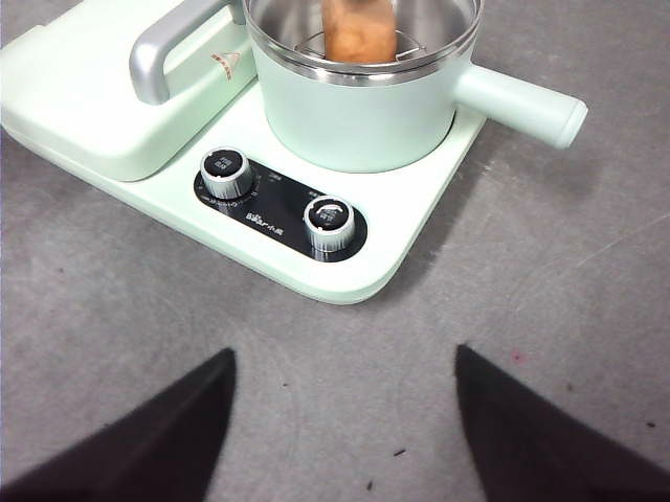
Give the straight-line distance between the pot near (361, 116) and the tool tip. -> 21.2 centimetres.
